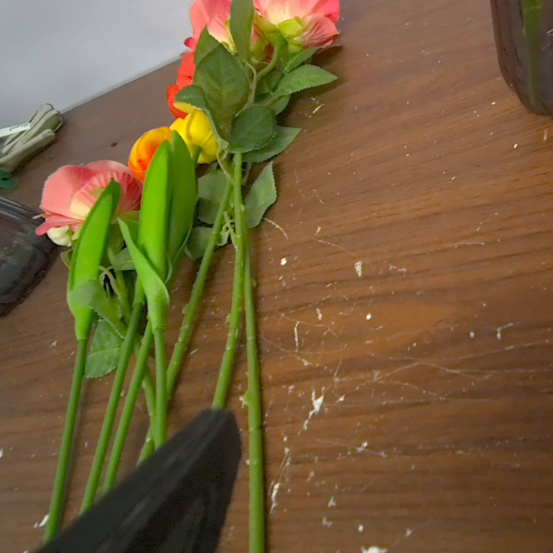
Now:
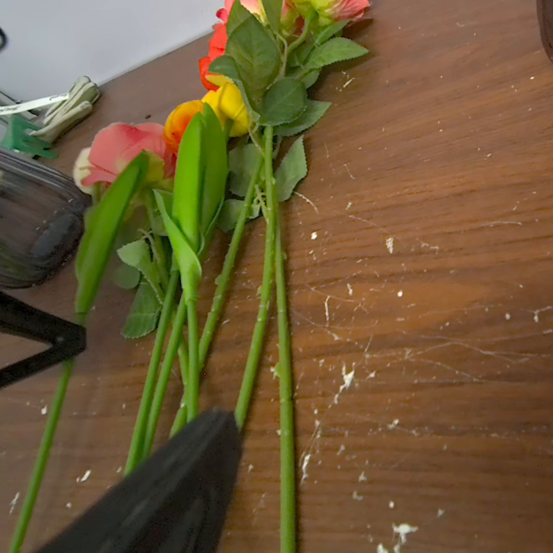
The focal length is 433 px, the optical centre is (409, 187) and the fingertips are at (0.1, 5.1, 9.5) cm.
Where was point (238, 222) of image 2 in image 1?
[206, 250]
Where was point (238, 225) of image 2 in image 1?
[207, 253]
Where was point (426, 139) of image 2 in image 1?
[393, 163]
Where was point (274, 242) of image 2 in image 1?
[244, 269]
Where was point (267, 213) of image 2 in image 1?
[236, 240]
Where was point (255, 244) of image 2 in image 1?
[223, 271]
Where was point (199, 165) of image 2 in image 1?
[166, 193]
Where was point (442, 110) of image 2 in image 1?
[408, 135]
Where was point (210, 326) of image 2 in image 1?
[177, 357]
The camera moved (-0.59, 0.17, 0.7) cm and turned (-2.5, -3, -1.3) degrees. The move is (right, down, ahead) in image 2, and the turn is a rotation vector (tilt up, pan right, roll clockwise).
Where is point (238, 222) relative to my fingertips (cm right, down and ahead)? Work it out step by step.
Match in image 1: (206, 250)
Lens distortion: small
Without the rotation = (206, 250) rotated by (2.5, 3, 1.3) degrees = (233, 225)
Shift in x = 233 - 238 = -5 px, too small to triangulate
Depth by eye ≈ 29.9 cm
Right of the camera = (x - centre x) * depth / focal length = (238 - 409) * 29.9 / 433 = -11.8 cm
Down from the camera = (y - centre y) * depth / focal length = (222 - 187) * 29.9 / 433 = 2.4 cm
Offset = (right, down, depth) - fingertips = (-11.8, 2.4, 29.9) - (0.1, 5.1, 9.5) = (-11.9, -2.7, 20.4) cm
Between the fingers? no
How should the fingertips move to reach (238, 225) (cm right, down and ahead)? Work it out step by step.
Match in image 1: (207, 253)
Lens distortion: small
Without the rotation = (207, 253) rotated by (2.5, 3, 1.3) degrees = (234, 228)
Shift in x = 234 - 238 = -4 px, too small to triangulate
Depth by eye ≈ 29.7 cm
Right of the camera ≈ -11.7 cm
Down from the camera ≈ 2.4 cm
Offset = (right, down, depth) - fingertips = (-11.7, 2.4, 29.7) - (0.1, 5.1, 9.5) = (-11.8, -2.7, 20.2) cm
Between the fingers? no
